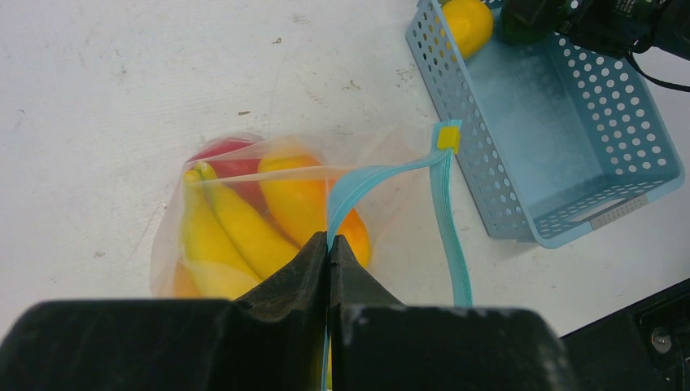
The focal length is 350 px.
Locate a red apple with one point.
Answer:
(224,155)

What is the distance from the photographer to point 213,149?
0.36 metres

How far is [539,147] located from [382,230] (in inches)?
9.12

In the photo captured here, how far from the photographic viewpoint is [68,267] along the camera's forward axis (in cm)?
31.8

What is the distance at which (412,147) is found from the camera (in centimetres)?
40.5

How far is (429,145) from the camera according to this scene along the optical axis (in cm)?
41.0

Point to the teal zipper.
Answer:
(382, 171)

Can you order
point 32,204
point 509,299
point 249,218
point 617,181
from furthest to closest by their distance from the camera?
point 617,181, point 509,299, point 32,204, point 249,218

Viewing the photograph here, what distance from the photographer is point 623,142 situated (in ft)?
1.37

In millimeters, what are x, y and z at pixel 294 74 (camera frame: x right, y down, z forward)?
(-54, -138, 388)

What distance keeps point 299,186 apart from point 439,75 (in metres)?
0.23

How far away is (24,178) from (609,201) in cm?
59.3

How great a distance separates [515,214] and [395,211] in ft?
0.40

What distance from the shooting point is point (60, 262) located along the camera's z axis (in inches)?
12.47

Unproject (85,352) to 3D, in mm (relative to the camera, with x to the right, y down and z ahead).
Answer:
(-22, 13, 30)

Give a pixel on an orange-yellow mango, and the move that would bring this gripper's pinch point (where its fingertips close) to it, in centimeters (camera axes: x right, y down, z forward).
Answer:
[297,191], offset (-2.7, -2.3, 10.3)

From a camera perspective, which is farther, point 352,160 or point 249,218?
point 352,160

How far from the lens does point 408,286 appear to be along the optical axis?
0.38m

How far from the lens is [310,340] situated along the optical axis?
3.15 inches

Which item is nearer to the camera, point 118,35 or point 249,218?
point 249,218
